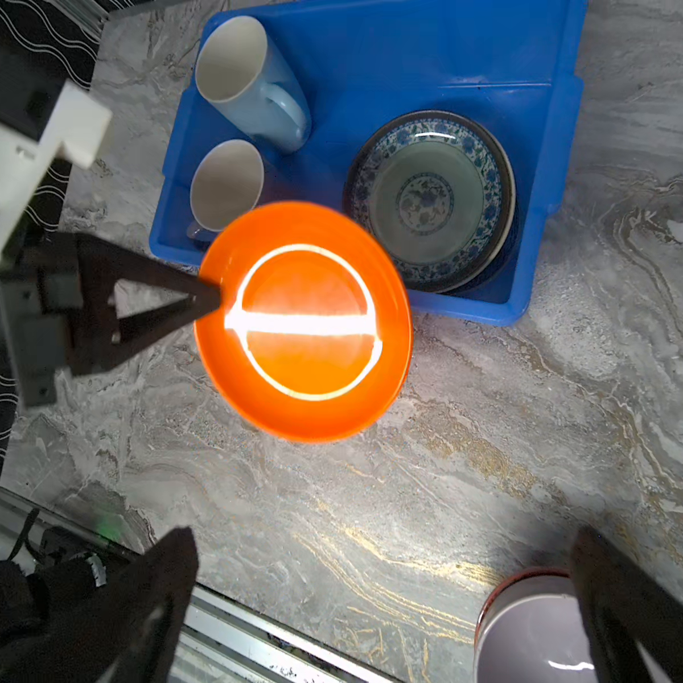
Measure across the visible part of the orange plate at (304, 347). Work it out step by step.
Actual span: about 14.9 cm
Edge pixels: (303, 202), (303, 441)
Apparent span = 441 - 202 = 239 px
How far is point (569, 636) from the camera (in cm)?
25.6
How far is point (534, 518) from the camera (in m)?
0.320
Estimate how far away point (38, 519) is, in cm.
52.3
